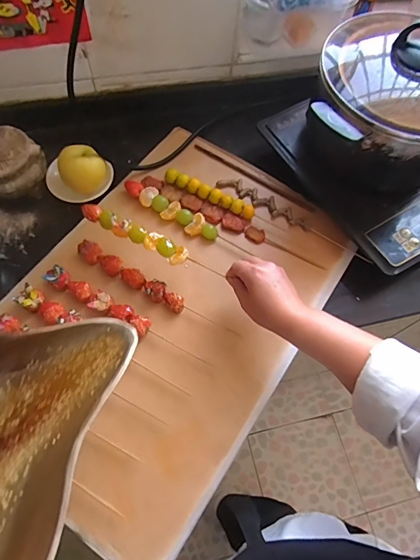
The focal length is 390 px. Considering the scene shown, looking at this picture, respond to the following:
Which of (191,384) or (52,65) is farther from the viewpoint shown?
(52,65)

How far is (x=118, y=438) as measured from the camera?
0.488 m

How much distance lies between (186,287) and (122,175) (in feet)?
0.729

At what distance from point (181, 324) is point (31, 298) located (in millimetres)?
212

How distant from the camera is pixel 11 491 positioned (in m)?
0.362

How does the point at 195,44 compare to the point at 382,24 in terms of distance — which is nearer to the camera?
the point at 382,24

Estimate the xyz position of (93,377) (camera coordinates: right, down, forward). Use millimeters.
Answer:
(-120, 101, 398)

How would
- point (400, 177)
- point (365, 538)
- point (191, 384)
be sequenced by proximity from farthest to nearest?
point (400, 177)
point (191, 384)
point (365, 538)

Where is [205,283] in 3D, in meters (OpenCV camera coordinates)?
(-0.007, 0.006, 0.594)

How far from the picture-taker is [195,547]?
1099mm

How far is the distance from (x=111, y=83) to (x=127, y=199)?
0.697 feet

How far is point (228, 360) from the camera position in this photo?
0.534m

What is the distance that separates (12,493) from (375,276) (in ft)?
1.853

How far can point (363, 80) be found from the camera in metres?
0.633

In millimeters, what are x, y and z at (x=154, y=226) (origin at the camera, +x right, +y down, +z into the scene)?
(-89, -87, 617)

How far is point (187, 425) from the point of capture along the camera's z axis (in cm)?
50.5

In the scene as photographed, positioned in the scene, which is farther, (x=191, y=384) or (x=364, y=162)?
(x=364, y=162)

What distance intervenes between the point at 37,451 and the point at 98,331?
12.8 centimetres

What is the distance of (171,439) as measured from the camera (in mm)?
498

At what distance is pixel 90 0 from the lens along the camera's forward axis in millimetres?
546

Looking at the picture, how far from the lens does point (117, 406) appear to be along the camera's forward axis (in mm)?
502

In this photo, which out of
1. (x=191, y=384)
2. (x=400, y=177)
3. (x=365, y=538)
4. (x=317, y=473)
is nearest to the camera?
(x=365, y=538)

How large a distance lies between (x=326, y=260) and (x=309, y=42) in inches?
16.36
